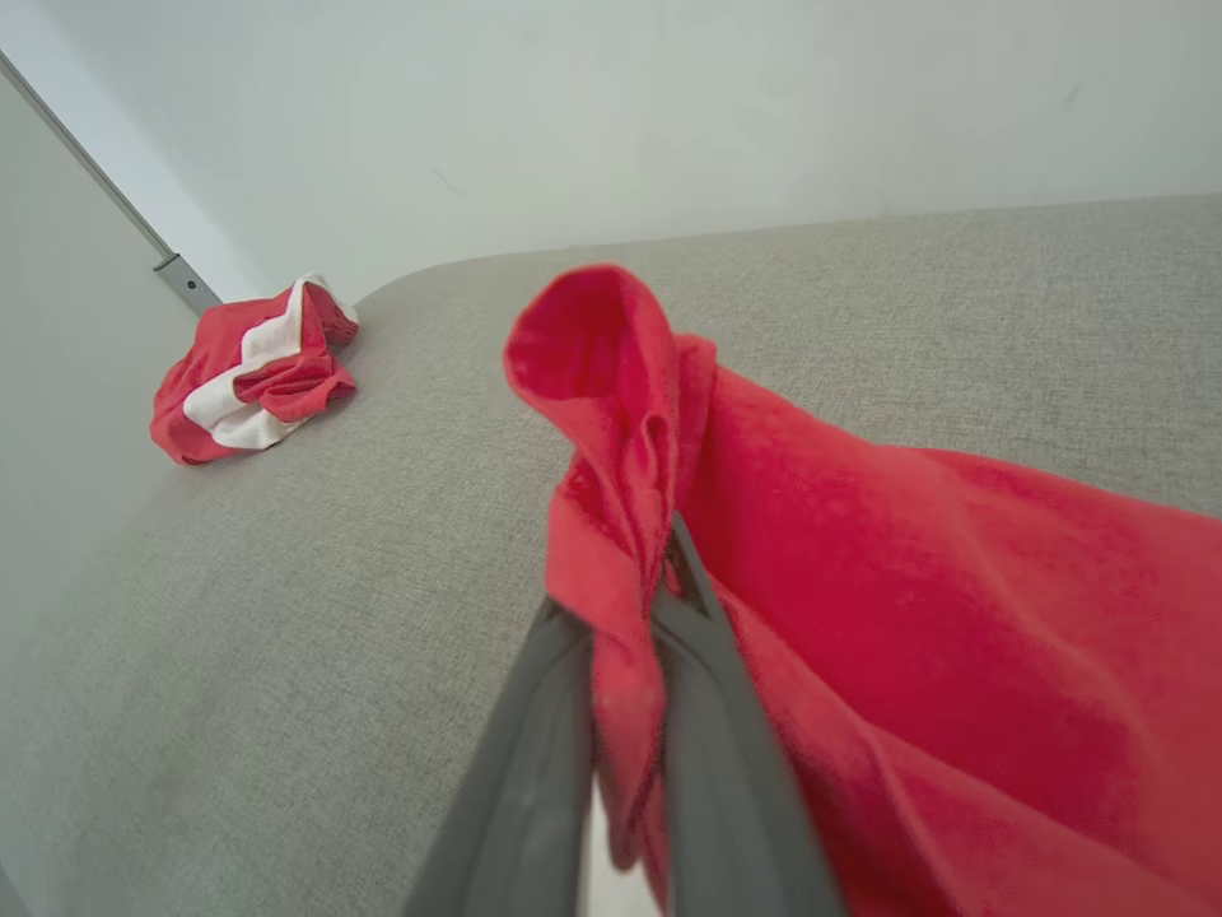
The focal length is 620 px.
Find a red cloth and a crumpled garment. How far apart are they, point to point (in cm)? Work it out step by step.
Red cloth: pixel (982, 638), depth ≈ 13.8 cm
Crumpled garment: pixel (243, 377), depth ≈ 38.2 cm
Difference across the image ≈ 34.7 cm
Depth difference = 38.2 − 13.8 = 24.4 cm
Distance = √(difference across the image² + depth difference²) = √(34.7² + 24.4²) = 42.4 cm
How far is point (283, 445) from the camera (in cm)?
38.7
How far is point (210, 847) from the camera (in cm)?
22.0
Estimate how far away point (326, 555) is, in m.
0.291
